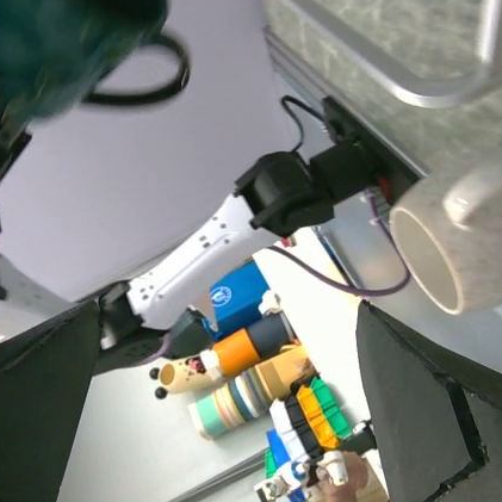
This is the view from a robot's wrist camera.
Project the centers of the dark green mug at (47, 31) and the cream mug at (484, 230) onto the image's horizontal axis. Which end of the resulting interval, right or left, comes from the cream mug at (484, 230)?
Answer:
Right.
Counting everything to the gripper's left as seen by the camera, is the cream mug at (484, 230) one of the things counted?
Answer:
No.
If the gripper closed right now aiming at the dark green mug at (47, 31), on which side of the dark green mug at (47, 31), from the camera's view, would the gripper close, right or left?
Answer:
Right.
